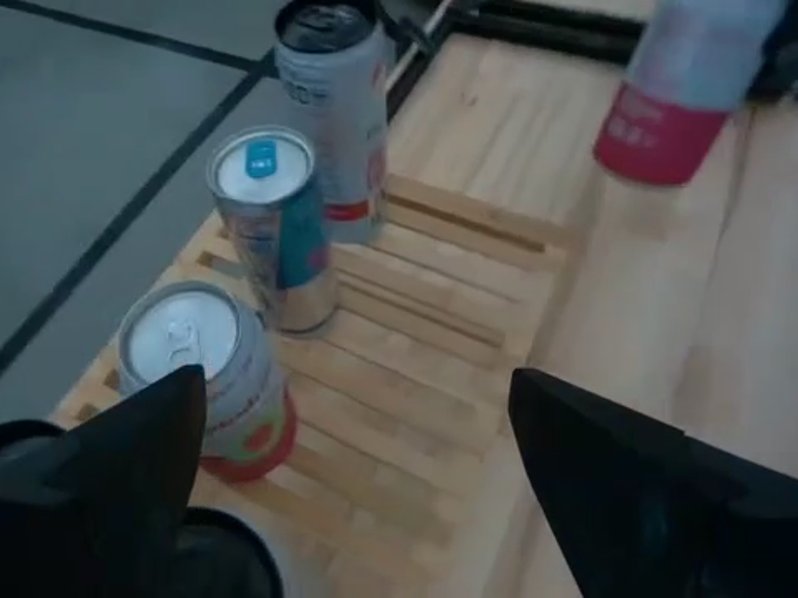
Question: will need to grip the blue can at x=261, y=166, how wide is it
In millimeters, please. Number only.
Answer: 47

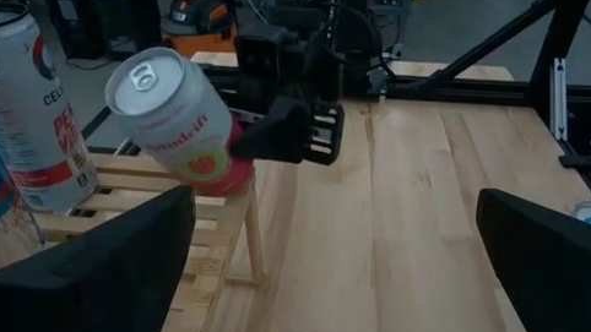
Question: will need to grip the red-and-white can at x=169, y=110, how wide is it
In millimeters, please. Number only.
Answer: 68

